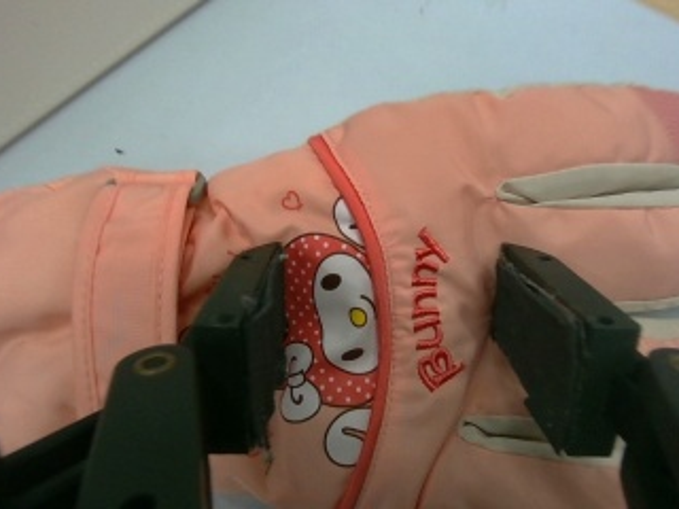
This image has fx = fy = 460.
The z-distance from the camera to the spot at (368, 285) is 95 millimeters.
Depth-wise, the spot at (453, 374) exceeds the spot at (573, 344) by 25 millimeters.
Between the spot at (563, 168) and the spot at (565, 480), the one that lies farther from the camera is the spot at (563, 168).
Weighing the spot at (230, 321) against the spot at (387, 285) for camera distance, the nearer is the spot at (230, 321).
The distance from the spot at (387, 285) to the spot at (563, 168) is 52 millimeters.
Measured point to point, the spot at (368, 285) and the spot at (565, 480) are 52 millimeters apart.
